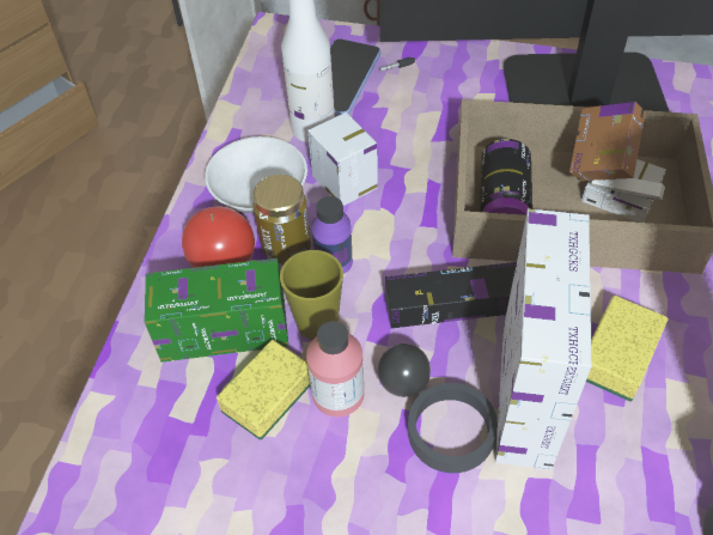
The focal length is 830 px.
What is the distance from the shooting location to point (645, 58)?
120.3 centimetres

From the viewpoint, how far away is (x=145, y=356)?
0.925 metres

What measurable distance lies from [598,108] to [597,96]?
0.162 metres

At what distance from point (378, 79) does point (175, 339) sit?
521mm

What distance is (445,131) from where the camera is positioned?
1.133 meters

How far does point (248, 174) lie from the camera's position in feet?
3.566

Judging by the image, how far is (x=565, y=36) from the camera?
1086 millimetres

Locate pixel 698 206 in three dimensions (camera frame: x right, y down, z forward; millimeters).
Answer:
(412, -74, 978)

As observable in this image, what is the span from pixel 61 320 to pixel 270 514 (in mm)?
1466

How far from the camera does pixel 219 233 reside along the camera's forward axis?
3.066 ft

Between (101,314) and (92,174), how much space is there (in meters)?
0.505

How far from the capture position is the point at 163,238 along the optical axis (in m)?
1.029

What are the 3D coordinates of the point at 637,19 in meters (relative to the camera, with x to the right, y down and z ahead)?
(0.366, -0.324, 1.066)

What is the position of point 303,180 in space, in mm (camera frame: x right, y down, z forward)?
(-66, -109, 1038)

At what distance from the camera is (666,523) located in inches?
31.01

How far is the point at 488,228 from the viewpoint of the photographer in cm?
94.8
